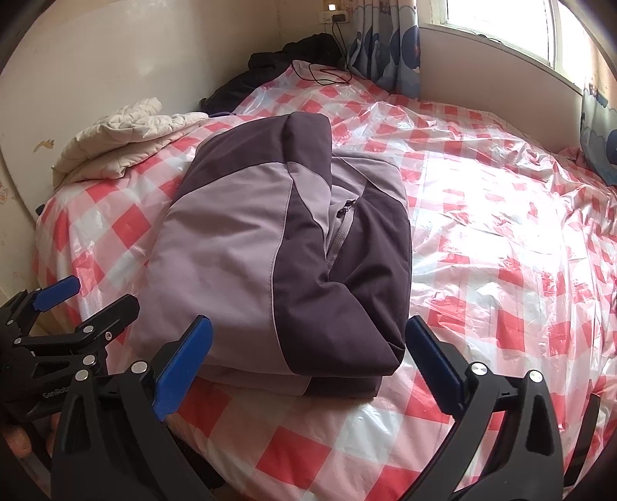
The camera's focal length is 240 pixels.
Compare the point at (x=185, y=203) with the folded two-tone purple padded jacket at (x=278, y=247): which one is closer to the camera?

folded two-tone purple padded jacket at (x=278, y=247)

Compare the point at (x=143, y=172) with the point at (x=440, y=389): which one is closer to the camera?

point at (x=440, y=389)

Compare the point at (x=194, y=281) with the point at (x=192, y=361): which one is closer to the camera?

point at (x=192, y=361)

